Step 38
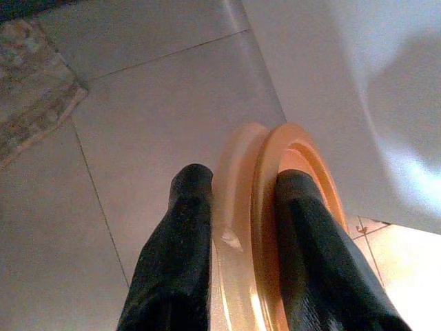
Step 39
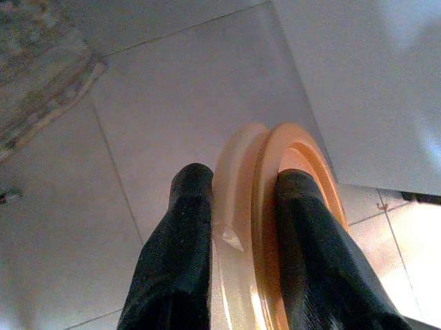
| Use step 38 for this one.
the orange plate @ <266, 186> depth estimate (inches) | 3.5 |
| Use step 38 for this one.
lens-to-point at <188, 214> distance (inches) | 2.7 |
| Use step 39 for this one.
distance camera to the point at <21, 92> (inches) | 24.0 |
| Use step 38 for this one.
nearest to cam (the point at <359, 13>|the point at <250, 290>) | point at <250, 290> |
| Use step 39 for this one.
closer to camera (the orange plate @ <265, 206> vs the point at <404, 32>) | orange plate @ <265, 206> |
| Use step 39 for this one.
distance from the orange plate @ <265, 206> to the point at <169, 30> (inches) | 25.5 |
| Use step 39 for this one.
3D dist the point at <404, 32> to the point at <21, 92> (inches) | 28.2 |
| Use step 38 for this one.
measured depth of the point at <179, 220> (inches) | 2.6 |
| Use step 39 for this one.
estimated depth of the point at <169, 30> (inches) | 24.9 |
